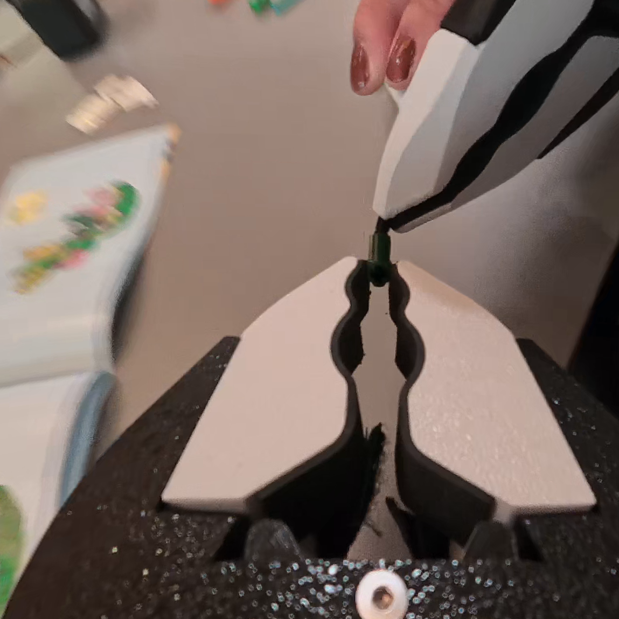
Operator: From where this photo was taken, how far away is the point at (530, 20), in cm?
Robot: I'd estimate 10.0 centimetres.
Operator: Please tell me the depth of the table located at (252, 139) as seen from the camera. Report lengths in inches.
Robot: 11.6 inches from the camera.
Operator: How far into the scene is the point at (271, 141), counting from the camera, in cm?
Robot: Its depth is about 28.7 centimetres.
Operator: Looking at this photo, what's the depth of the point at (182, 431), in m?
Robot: 0.078 metres from the camera.
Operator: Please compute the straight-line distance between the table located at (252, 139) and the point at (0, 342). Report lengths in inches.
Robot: Approximately 7.1 inches.
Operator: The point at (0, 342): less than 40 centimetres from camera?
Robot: Yes.
